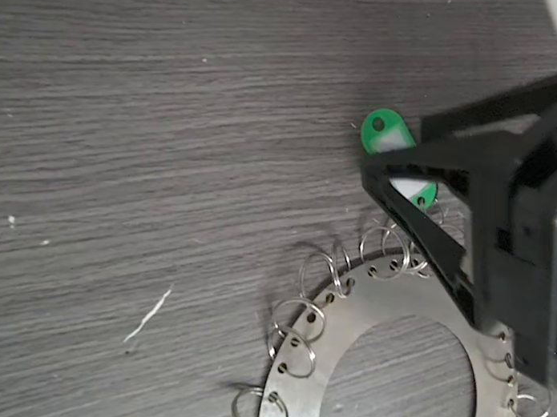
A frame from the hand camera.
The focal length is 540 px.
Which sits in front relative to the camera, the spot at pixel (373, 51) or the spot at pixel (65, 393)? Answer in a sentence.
When the spot at pixel (373, 51) and the spot at pixel (65, 393) are compared by distance to the camera, the closer is the spot at pixel (65, 393).
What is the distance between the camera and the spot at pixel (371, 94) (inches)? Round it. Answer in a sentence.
The distance between the lens and the spot at pixel (371, 94) is 10 inches.
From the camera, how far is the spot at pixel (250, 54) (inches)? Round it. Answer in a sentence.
The camera depth at the spot at pixel (250, 54) is 9 inches.
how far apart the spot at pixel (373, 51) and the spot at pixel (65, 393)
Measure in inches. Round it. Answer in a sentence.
Taking depth into account, the spot at pixel (373, 51) and the spot at pixel (65, 393) are 7 inches apart.
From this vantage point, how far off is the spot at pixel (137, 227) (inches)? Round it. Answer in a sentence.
The spot at pixel (137, 227) sits 8 inches from the camera.
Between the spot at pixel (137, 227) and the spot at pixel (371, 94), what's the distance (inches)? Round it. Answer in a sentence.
The distance of the spot at pixel (137, 227) from the spot at pixel (371, 94) is about 5 inches.
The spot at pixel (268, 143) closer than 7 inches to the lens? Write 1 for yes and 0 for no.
0
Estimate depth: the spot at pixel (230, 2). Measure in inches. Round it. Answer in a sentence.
The camera sees the spot at pixel (230, 2) at a depth of 9 inches.
